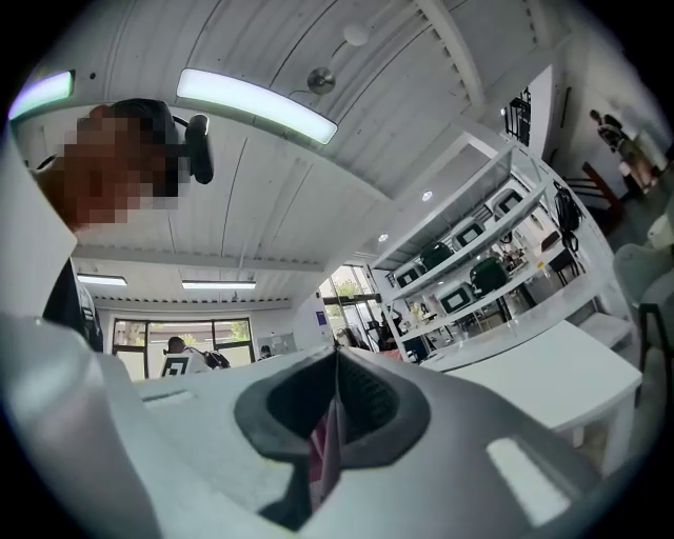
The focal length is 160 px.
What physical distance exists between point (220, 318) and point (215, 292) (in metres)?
0.742

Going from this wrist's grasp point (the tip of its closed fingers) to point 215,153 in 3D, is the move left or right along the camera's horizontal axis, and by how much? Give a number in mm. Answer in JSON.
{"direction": "left", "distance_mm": 1057}

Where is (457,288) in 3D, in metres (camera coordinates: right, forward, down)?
(1.030, 1.143, 0.172)

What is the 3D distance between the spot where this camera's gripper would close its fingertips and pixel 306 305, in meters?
4.450

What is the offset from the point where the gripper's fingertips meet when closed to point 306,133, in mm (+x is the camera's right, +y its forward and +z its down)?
(-212, 851, -1069)

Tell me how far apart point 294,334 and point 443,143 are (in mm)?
4561

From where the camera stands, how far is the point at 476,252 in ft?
4.139

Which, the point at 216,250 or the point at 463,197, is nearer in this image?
the point at 463,197

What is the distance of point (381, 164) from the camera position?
67.66 inches

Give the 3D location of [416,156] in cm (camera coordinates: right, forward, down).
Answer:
(106.6, 170.4, -149.7)

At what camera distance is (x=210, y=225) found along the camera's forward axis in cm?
157.1

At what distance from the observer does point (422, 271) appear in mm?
1521

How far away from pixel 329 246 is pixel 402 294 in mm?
1664

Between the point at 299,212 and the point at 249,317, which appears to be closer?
the point at 299,212

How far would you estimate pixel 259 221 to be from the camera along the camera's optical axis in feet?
5.976

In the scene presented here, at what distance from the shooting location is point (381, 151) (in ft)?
5.100

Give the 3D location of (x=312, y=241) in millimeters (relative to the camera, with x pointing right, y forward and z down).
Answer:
(-389, 2519, -442)

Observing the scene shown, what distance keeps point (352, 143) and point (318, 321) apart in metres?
4.061

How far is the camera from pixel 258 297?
3.438 metres

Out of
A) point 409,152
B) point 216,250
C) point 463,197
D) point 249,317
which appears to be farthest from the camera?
point 249,317

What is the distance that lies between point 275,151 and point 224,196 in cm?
71.1

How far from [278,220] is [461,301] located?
7.116ft

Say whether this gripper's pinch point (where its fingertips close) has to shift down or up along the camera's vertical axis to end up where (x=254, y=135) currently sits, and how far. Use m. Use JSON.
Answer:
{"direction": "up", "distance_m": 1.113}

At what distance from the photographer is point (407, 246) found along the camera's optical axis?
62.82 inches

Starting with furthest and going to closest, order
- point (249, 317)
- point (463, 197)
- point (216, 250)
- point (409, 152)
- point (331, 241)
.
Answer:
point (249, 317)
point (331, 241)
point (216, 250)
point (409, 152)
point (463, 197)

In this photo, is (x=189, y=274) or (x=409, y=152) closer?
(x=409, y=152)

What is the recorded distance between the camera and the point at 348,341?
4.278 meters
